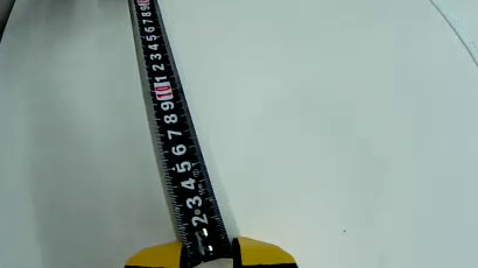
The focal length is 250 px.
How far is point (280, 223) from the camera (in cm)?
13.0
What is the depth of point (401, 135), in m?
0.147
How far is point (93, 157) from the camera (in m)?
0.148
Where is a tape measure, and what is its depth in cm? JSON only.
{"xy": [190, 195], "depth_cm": 12.3}
